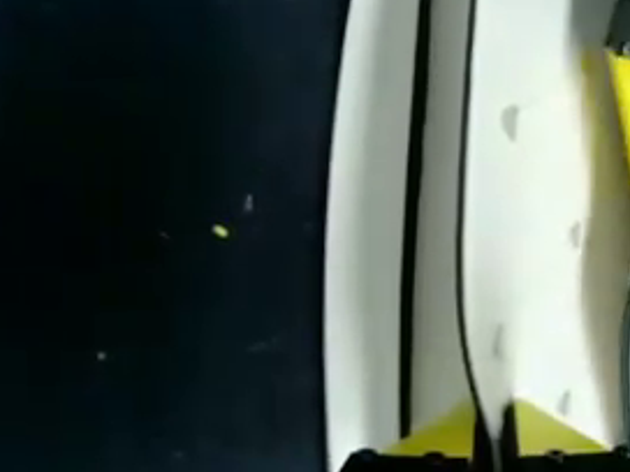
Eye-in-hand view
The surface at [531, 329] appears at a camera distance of 10.6 centimetres.
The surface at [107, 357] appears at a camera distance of 11.7 centimetres.
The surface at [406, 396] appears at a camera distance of 13.8 centimetres.
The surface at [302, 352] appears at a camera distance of 13.7 centimetres.
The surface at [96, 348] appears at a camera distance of 11.6 centimetres.
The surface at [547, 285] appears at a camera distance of 10.8 centimetres.
